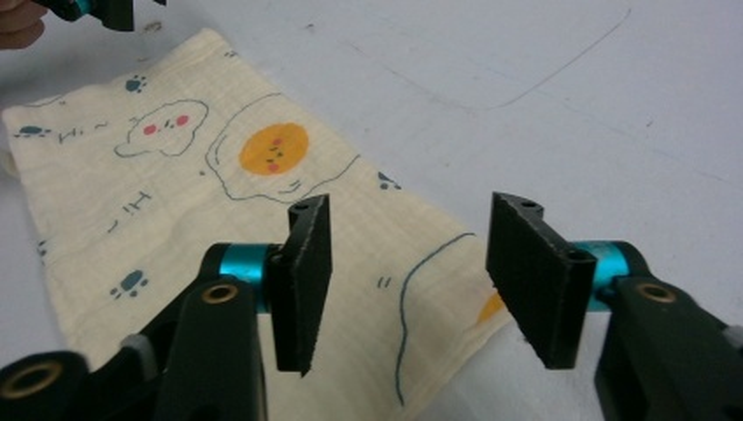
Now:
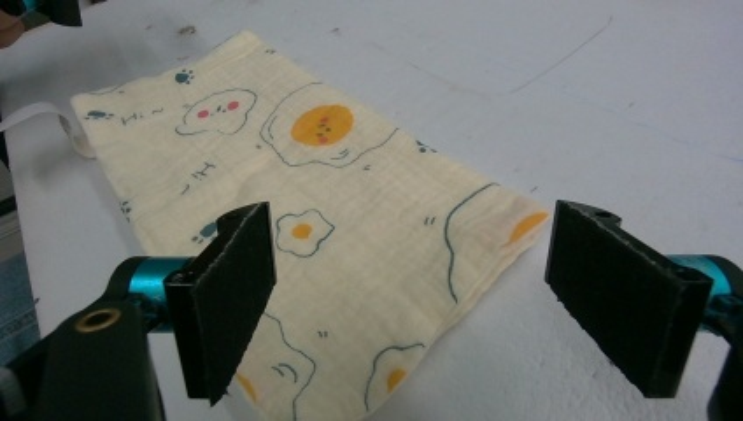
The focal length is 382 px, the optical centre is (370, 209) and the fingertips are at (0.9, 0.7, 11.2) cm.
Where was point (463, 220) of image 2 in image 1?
[424, 284]
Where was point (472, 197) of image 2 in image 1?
[439, 251]
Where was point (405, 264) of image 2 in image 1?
[348, 341]
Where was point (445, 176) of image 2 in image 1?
[410, 221]
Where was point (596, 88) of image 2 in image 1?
[606, 102]
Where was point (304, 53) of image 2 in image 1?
[271, 54]
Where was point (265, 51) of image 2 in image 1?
[224, 54]
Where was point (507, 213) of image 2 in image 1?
[478, 279]
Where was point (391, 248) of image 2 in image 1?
[335, 317]
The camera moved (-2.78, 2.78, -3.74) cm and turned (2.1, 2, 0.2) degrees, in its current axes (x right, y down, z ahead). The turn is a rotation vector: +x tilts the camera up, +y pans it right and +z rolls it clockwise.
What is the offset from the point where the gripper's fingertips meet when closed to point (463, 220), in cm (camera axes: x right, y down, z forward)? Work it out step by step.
In image 1: (424, 284)
Lens distortion: small
Without the rotation = (424, 284) rotated by (-2.1, -2, -0.2) degrees = (411, 298)
Parallax in y = 298 - 220 = 78 px
Pixels from centre = 298 - 209 = 89 px
Depth = (focal length * move down - pixels from centre * move ahead) / parallax = (382 * 2.78 - 89 * (-3.74)) / 78 = (1061.96 - (-332.86)) / 78 = 1394.82 / 78 = 17.9 cm
Right of the camera = (x - centre x) * depth / focal length = (463 - 370) * 17.9 / 382 = 4.4 cm
Down from the camera = (y - centre y) * depth / focal length = (220 - 209) * 17.9 / 382 = 0.5 cm
Offset = (right, down, depth) - fingertips = (4.4, 0.5, 17.9) - (0.9, 0.7, 11.2) = (3.5, -0.2, 6.7) cm
Between the fingers? no
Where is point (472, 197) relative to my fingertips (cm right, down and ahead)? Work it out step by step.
In image 1: (439, 251)
Lens distortion: small
Without the rotation = (439, 251) rotated by (-2.1, -2, -0.2) degrees = (426, 265)
Parallax in y = 265 - 197 = 68 px
Pixels from centre = 265 - 209 = 56 px
Depth = (focal length * move down - pixels from centre * move ahead) / parallax = (382 * 2.78 - 56 * (-3.74)) / 68 = (1061.96 - (-209.44)) / 68 = 1271.4 / 68 = 18.7 cm
Right of the camera = (x - centre x) * depth / focal length = (472 - 370) * 18.7 / 382 = 5.0 cm
Down from the camera = (y - centre y) * depth / focal length = (197 - 209) * 18.7 / 382 = -0.6 cm
Offset = (right, down, depth) - fingertips = (5.0, -0.6, 18.7) - (0.9, 0.7, 11.2) = (4.1, -1.3, 7.5) cm
Between the fingers? no
